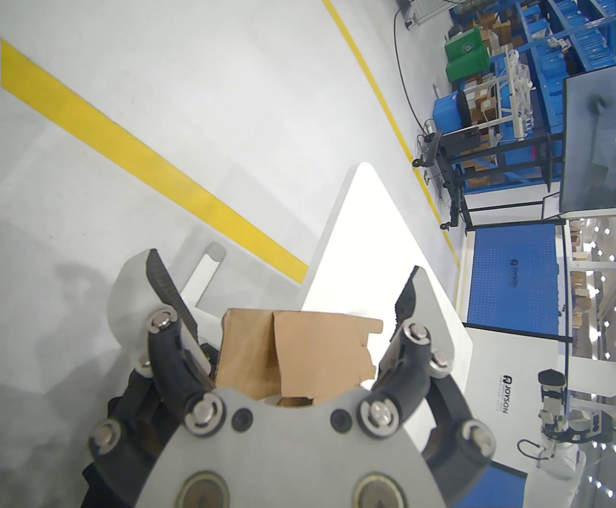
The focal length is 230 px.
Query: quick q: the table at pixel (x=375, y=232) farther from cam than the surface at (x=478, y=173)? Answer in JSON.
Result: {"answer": false}
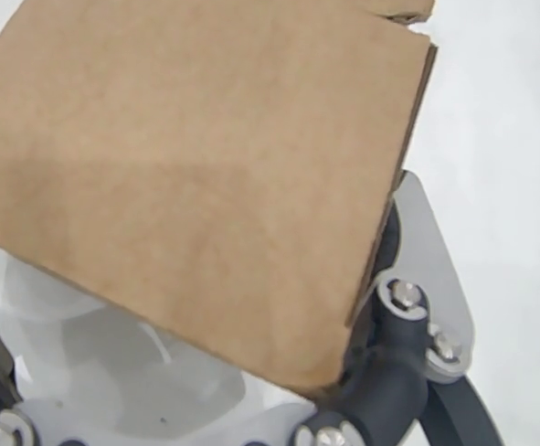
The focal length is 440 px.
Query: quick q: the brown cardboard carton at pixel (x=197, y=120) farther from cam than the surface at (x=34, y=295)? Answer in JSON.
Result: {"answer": false}
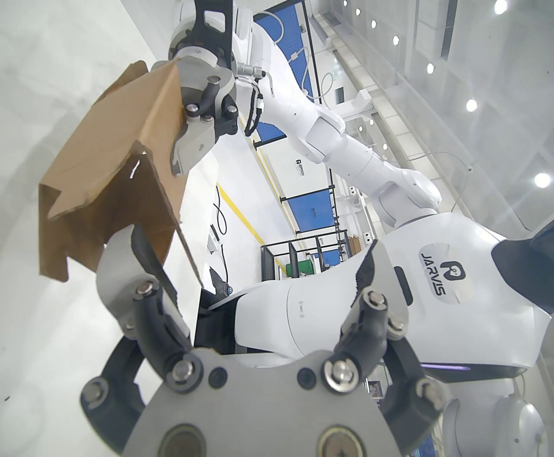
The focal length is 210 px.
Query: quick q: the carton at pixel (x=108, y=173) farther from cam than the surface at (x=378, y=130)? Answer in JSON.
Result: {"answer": false}
